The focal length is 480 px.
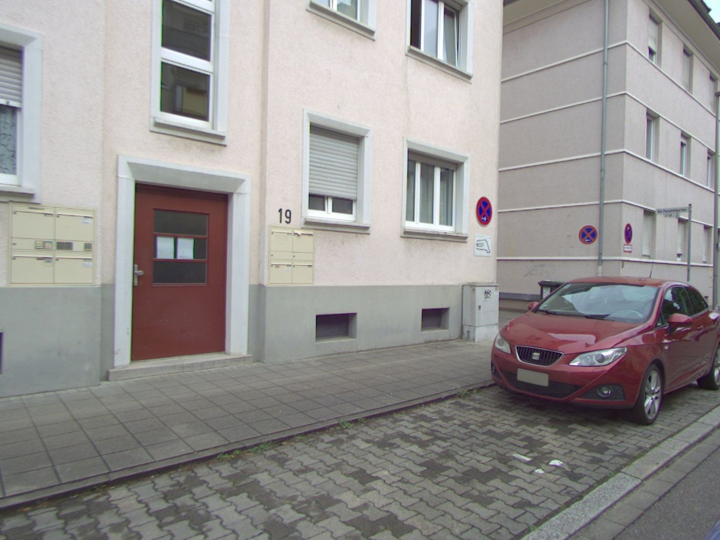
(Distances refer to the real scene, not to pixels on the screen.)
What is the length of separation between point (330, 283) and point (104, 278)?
124 inches

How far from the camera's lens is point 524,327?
5362 mm

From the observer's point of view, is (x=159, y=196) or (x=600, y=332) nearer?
(x=600, y=332)

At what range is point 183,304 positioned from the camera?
6.31 meters

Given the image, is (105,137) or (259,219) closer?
(105,137)

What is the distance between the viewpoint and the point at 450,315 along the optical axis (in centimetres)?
936

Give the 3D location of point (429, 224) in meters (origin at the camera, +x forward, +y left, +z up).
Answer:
(9.28, -1.32, 0.84)

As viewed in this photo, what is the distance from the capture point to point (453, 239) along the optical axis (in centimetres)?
944

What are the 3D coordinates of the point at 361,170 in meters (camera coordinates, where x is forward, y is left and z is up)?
(7.97, -0.02, 1.58)

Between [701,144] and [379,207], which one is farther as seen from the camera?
[701,144]

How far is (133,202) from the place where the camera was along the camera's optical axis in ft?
19.3

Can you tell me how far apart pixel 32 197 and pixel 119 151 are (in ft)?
3.49

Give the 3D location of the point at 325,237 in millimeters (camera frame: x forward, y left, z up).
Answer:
(7414, 527, 473)

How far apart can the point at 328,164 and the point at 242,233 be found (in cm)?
187

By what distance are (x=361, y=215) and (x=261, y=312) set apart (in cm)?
235

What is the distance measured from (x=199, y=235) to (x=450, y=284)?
4896 millimetres

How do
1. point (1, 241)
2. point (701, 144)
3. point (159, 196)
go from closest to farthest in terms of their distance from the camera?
point (1, 241)
point (159, 196)
point (701, 144)

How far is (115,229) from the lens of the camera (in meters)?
5.54

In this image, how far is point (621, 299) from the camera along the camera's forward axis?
7375 mm

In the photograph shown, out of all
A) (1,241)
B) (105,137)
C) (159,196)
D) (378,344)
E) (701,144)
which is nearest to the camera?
(1,241)

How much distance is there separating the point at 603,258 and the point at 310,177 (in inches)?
417

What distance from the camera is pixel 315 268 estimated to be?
7.28m

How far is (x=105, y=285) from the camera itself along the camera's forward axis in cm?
546
